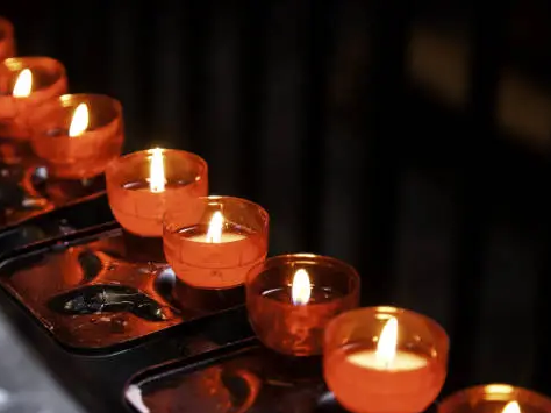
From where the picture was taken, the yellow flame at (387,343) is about 744 mm away.
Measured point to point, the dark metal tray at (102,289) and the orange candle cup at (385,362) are 170 mm apart.
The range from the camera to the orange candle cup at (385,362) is 740 mm.
